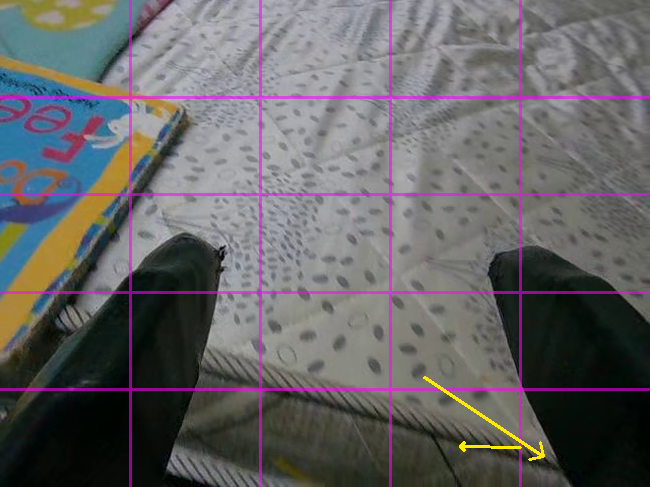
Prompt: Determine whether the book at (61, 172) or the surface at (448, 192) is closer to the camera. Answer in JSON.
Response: {"answer": "book at (61, 172)"}

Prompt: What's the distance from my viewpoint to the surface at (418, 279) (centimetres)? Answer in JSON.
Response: {"answer_cm": 23.6}

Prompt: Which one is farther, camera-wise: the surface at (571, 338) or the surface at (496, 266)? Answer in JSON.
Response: {"answer": "surface at (496, 266)"}

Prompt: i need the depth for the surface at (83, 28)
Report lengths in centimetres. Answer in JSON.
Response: {"answer_cm": 33.0}

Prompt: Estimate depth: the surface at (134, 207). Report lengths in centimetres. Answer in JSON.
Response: {"answer_cm": 24.1}

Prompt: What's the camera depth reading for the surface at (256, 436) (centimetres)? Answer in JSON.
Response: {"answer_cm": 19.8}

